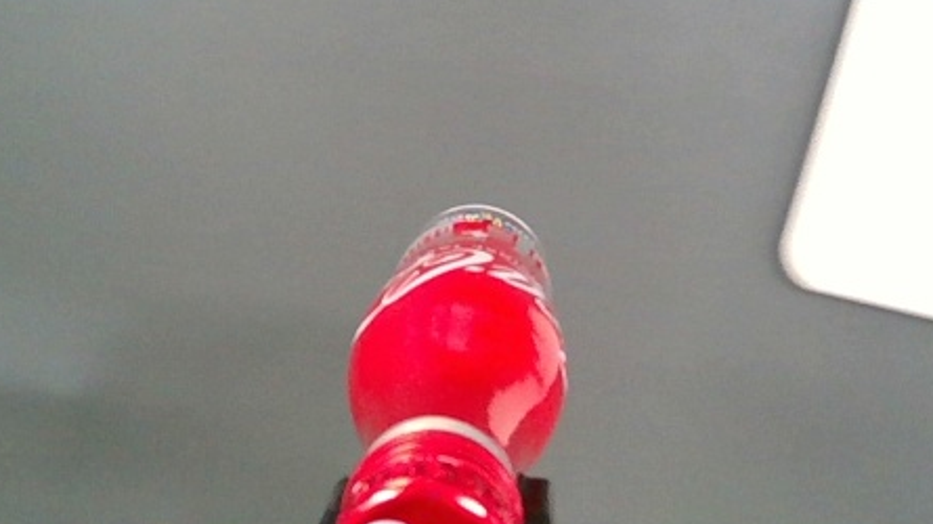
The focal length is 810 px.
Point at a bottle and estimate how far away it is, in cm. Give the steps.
Location: (458, 365)
Endpoints: (353, 414), (551, 432)
Size in pixels = sqrt((551 - 353)**2 + (432 - 414)**2) = 199 px
True size ~ 4.1 cm
Depth = focal length * true size / size in pixels = 810 * 4.1 / 199 = 16.7 cm
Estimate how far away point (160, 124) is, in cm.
60.5
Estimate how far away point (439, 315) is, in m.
0.16
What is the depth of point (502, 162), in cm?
61.0
